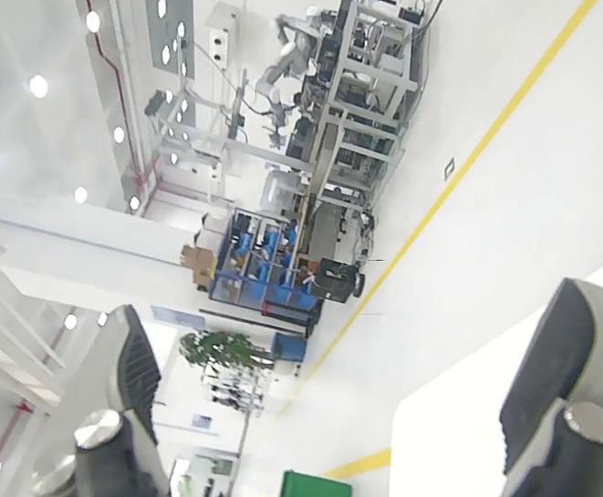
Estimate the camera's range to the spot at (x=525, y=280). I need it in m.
1.542 m.
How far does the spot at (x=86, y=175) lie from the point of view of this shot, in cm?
673.2 cm.
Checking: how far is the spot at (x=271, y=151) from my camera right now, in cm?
481.9 cm.
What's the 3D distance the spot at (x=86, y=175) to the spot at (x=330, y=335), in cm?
470.7 cm.
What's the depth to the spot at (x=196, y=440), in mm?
6492 mm.
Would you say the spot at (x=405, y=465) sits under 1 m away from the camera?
Yes.
